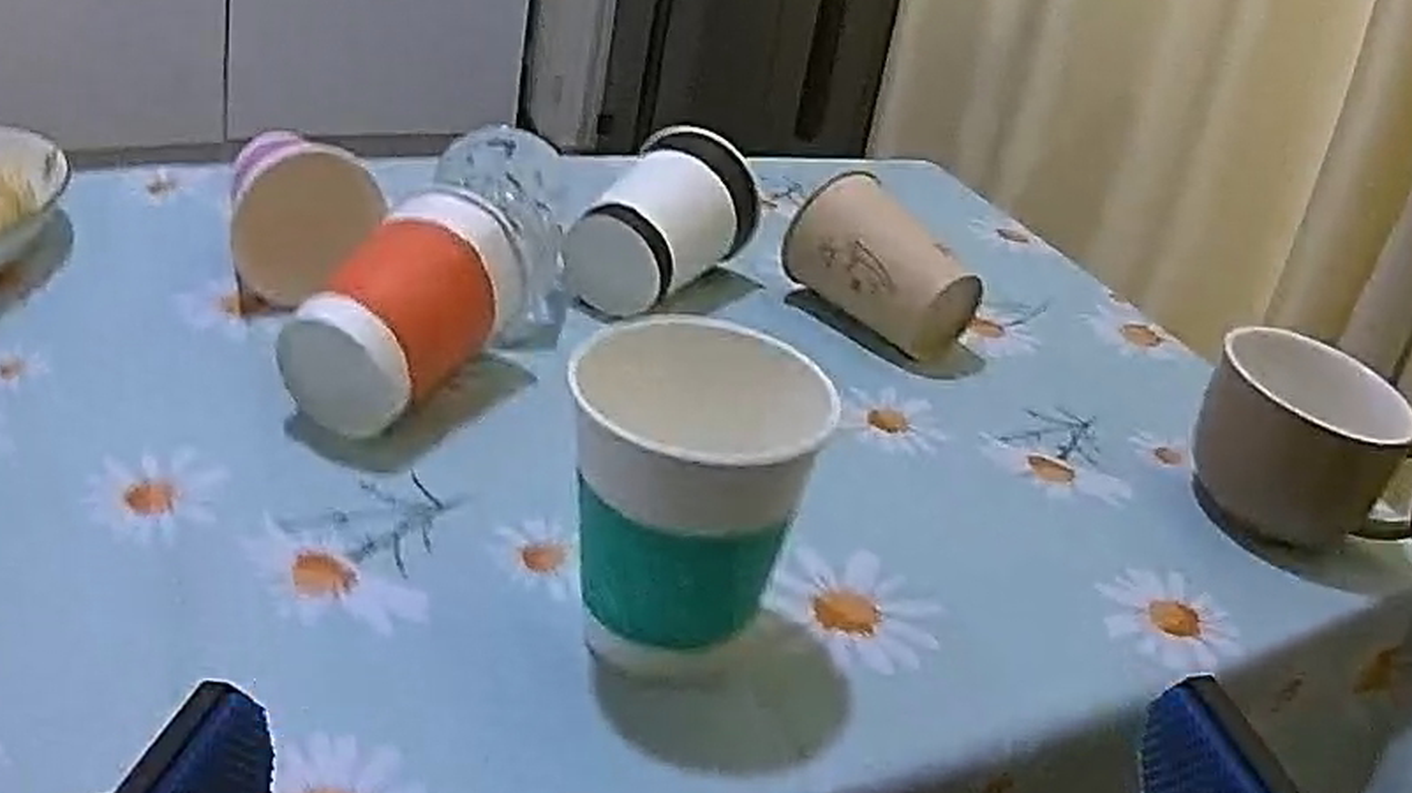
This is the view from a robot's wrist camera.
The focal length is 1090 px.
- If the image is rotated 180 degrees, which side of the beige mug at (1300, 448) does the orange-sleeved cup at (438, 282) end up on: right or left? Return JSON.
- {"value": "right"}
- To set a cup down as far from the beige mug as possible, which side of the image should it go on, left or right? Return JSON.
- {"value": "left"}
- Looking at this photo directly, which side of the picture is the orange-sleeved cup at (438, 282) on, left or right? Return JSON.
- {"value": "left"}
